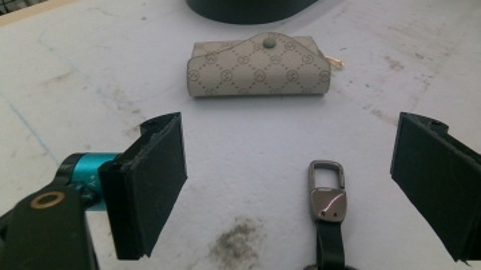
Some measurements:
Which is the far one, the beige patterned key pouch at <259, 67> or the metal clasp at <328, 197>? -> beige patterned key pouch
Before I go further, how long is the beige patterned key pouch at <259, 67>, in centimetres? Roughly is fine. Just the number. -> 11
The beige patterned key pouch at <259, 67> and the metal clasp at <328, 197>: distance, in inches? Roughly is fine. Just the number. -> 4
